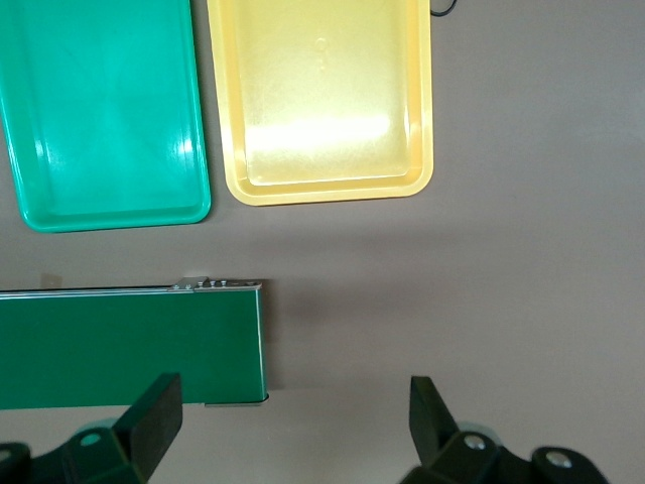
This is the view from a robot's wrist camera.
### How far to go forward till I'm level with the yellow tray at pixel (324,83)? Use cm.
36.8 centimetres

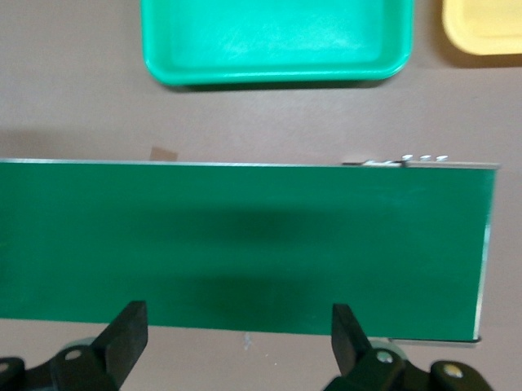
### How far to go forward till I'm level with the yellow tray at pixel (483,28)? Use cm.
15.9 centimetres

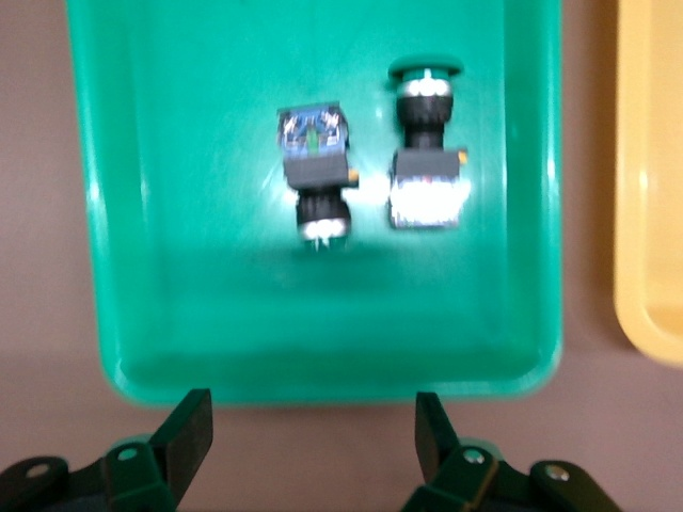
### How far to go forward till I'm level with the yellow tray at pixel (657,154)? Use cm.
7.6 centimetres

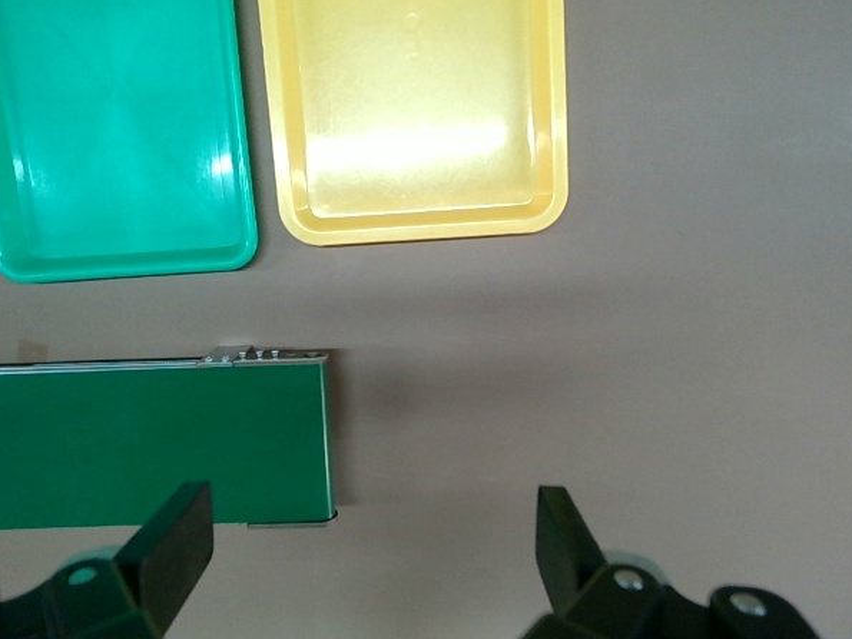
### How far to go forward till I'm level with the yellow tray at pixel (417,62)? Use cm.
37.8 centimetres

